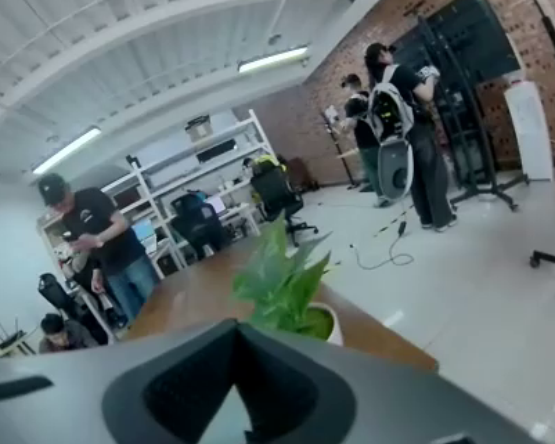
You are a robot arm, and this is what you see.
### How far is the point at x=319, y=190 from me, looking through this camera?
The point at x=319, y=190 sits about 515.1 cm away.

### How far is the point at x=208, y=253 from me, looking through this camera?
The point at x=208, y=253 sits about 181.4 cm away.

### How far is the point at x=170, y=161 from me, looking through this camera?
The point at x=170, y=161 sits about 283.6 cm away.

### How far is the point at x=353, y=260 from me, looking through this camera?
The point at x=353, y=260 sits about 182.9 cm away.

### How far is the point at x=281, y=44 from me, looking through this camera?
The point at x=281, y=44 sits about 291.7 cm away.

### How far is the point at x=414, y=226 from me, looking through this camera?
The point at x=414, y=226 sits about 187.3 cm away.

